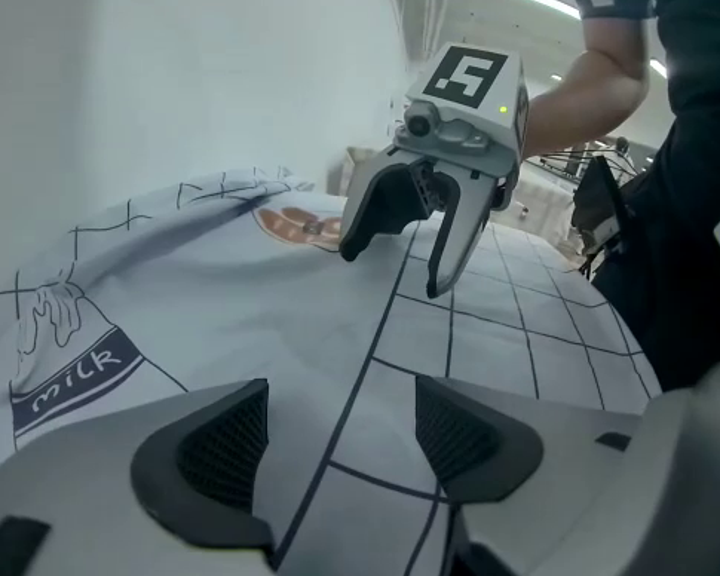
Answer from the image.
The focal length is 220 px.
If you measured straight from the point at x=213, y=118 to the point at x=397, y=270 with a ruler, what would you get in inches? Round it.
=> 16 in
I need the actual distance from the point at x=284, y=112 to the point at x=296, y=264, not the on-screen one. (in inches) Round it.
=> 21 in
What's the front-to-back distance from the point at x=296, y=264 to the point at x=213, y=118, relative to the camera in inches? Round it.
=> 3 in
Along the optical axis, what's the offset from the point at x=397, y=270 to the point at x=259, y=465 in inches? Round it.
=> -5 in
